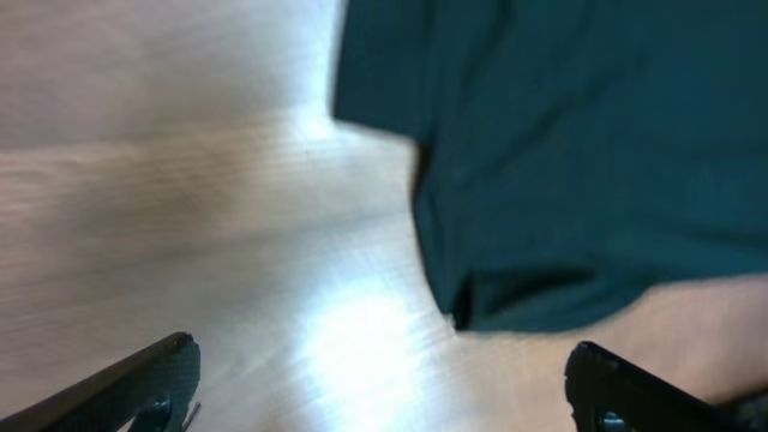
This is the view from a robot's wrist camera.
Prompt: Report the horizontal and vertical correction that brings the gripper in line with the black T-shirt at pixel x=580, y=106. Use centimetres.
Response: right: 14.7 and up: 1.9

Prompt: How far in front of the end effector tip, along its axis, is the black T-shirt (centimetres)?
Response: 22.8

